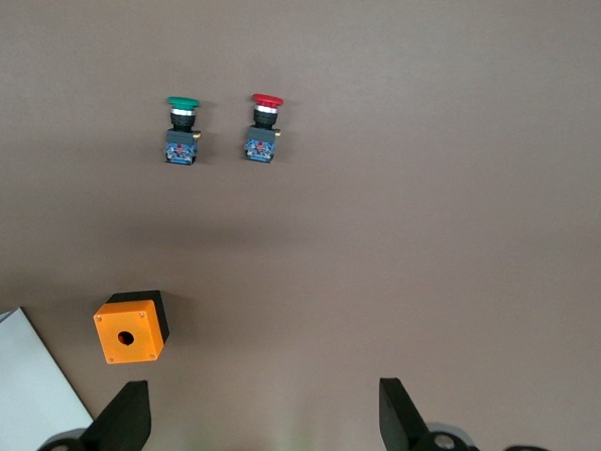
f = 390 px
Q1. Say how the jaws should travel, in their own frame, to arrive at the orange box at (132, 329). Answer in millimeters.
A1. left: 199 millimeters, down: 96 millimeters, forward: 352 millimeters

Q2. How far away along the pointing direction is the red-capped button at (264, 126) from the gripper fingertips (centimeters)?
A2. 33.9 centimeters

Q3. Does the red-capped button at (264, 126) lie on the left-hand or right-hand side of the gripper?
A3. left

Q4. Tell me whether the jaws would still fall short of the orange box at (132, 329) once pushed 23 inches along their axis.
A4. no

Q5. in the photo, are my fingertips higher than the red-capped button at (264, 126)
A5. no

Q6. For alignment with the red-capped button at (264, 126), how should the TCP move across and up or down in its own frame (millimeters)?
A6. left: 18 millimeters, up: 166 millimeters

